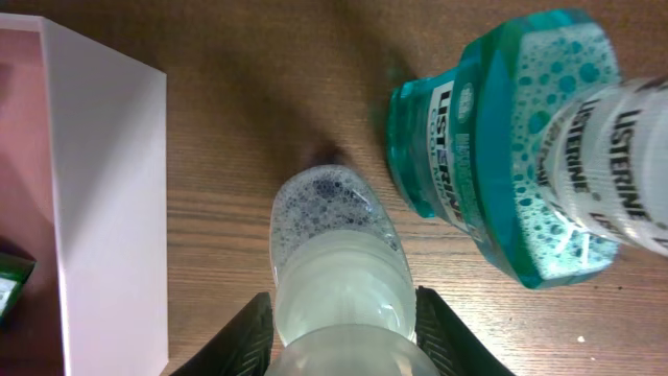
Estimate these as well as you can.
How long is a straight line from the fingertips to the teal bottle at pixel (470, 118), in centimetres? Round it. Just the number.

7

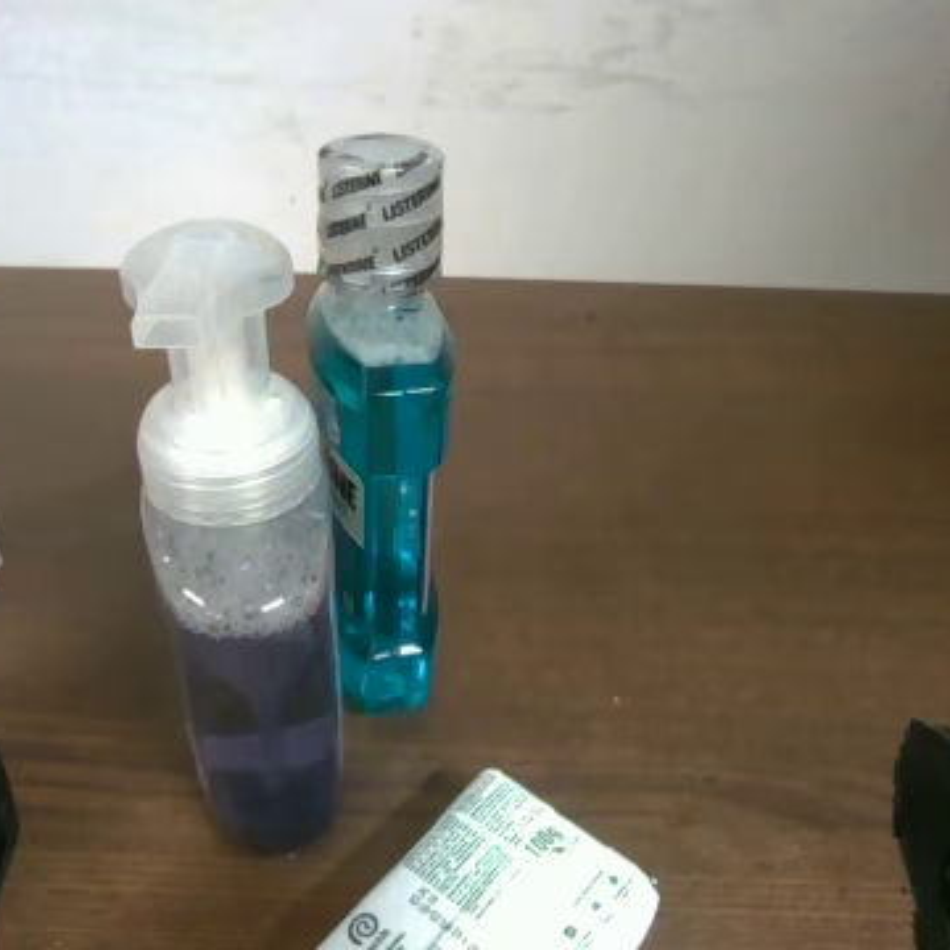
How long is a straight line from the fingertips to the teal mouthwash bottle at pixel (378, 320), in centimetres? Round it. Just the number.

14

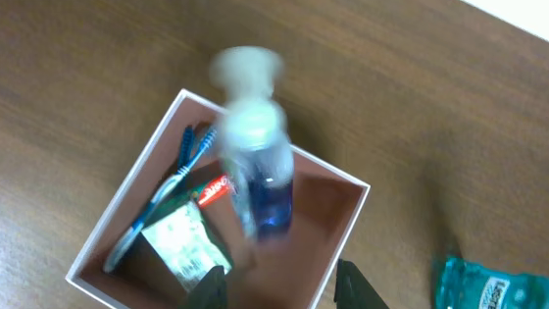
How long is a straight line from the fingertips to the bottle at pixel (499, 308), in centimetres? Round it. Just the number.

27

